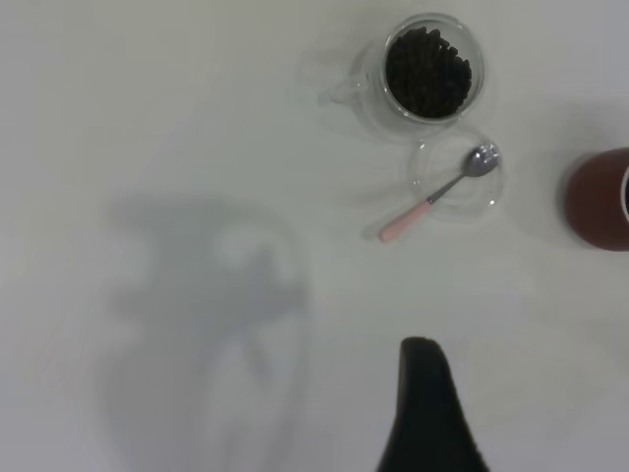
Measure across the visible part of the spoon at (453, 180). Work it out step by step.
Physical span ≈ 14.1 cm
Endpoints: (379, 237), (497, 148)
Apparent span = √((497 − 379)² + (237 − 148)²) = 148 px
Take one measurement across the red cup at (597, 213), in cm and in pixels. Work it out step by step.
Physical span ≈ 8.0 cm
Endpoints: (597, 155), (597, 246)
Apparent span = 246 − 155 = 91 px
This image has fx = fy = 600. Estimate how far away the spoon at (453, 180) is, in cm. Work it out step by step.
Distance = focal length × physical span / apparent span = 600 × 14.1 / 148 = 57.2 cm
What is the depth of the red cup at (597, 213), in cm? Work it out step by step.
Distance = focal length × physical span / apparent span = 600 × 8.0 / 91 = 52.7 cm
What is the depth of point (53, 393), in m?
0.520
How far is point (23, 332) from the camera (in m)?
0.516
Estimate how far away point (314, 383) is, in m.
0.551
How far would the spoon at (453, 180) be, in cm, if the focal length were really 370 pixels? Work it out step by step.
Distance = focal length × physical span / apparent span = 370 × 14.1 / 148 = 35.2 cm
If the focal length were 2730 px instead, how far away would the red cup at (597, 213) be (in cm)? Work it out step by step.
Distance = focal length × physical span / apparent span = 2730 × 8.0 / 91 = 240.0 cm
